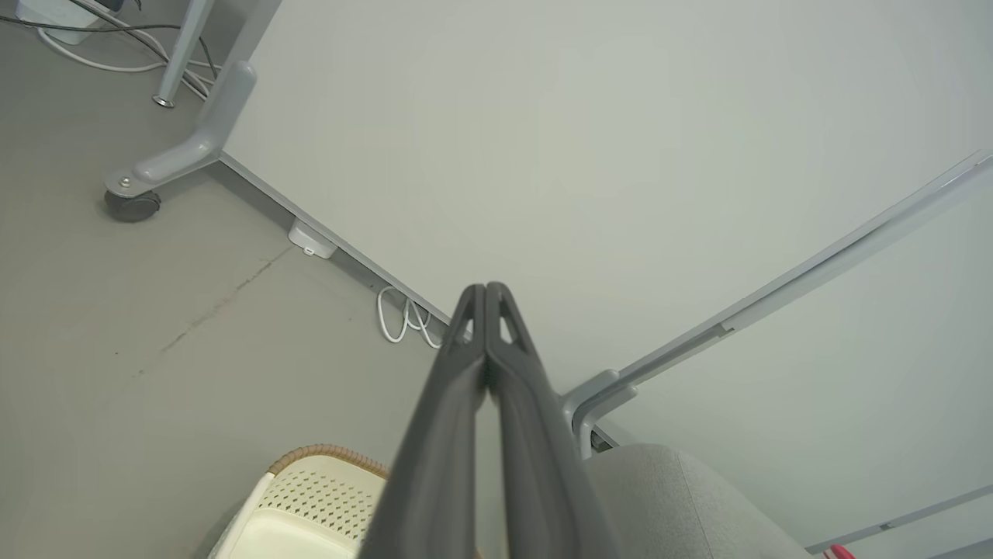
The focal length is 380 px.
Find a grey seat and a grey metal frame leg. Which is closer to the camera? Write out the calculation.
Grey seat: at (684, 517), depth: about 53.4 cm
Grey metal frame leg: at (195, 154), depth: about 62.8 cm
Depths: 53.4 < 62.8
Answer: grey seat
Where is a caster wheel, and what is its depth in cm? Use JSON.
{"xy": [133, 210], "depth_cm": 54.7}
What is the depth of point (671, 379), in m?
0.92
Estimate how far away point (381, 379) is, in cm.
71.7
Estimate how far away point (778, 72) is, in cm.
56.3
